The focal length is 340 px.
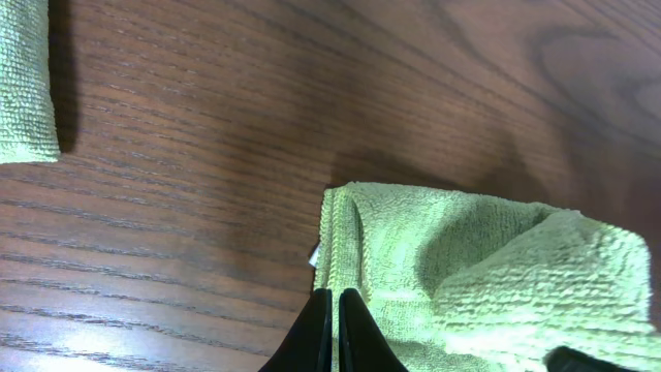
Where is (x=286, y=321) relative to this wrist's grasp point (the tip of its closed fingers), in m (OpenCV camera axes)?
(-0.023, 0.036, 0.078)

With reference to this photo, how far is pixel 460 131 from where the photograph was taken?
0.216 meters

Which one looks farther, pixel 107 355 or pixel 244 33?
pixel 244 33

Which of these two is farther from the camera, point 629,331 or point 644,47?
point 644,47

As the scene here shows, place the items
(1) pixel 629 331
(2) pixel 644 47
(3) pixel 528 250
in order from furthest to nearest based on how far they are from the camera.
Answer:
1. (2) pixel 644 47
2. (3) pixel 528 250
3. (1) pixel 629 331

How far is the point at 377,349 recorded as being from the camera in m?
0.061

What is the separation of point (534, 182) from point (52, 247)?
0.281m

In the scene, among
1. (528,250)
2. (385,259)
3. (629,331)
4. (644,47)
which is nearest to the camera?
(629,331)

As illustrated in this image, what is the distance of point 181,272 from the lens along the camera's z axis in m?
0.156

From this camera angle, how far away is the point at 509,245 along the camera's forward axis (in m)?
0.151

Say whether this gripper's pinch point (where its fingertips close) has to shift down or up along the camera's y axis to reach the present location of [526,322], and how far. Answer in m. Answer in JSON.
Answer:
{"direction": "down", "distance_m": 0.020}

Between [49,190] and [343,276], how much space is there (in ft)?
0.434

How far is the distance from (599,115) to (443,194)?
0.193 meters

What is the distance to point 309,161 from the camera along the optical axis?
0.590 ft

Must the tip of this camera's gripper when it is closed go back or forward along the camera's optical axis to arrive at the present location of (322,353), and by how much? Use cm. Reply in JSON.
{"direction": "back", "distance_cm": 2.9}

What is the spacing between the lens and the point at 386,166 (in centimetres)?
19.6

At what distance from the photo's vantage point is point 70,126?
0.142 metres

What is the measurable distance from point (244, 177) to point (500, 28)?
20.3 cm

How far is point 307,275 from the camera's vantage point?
0.177 metres

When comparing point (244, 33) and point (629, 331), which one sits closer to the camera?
point (629, 331)

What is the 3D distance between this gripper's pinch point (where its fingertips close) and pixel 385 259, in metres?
0.073

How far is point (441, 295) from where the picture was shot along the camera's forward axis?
0.151 meters

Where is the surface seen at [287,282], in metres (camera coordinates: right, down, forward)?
(-0.024, 0.050, 0.174)

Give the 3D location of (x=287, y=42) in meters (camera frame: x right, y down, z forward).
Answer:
(-0.024, -0.076, 0.178)

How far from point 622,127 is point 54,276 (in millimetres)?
393

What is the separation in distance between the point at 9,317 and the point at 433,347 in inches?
7.27

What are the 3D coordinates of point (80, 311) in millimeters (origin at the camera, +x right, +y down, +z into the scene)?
(-108, 53, 142)
